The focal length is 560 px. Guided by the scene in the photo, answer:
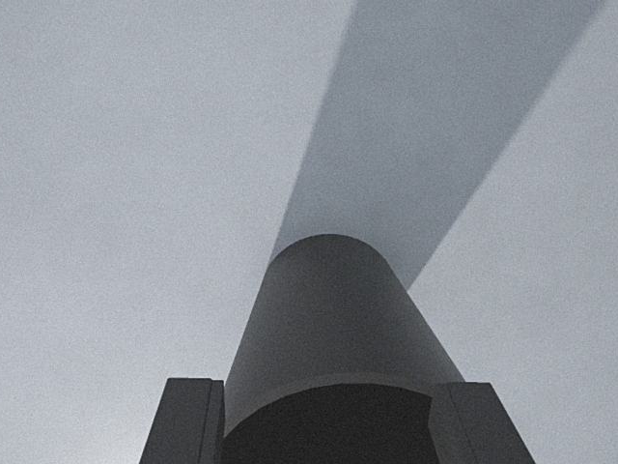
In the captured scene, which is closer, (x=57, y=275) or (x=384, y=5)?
(x=384, y=5)

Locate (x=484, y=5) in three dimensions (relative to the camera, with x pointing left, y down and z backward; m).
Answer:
(-0.060, -0.078, -0.196)

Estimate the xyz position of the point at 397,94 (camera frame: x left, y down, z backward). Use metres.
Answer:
(-0.032, -0.050, -0.207)

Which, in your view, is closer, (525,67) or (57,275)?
(525,67)

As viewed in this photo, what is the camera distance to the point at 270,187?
22.0 centimetres

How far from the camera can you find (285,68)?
0.202 meters

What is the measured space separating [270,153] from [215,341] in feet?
0.296

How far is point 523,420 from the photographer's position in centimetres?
26.9

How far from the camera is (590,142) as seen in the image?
0.216 metres

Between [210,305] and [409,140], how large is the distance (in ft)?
0.354

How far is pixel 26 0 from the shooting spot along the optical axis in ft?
0.622

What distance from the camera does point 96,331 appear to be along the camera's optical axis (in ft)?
0.801

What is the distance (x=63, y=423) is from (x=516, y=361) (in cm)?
21.4

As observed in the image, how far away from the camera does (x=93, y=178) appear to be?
8.50 inches

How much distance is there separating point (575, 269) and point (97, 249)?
19.8 cm

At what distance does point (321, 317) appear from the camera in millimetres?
155
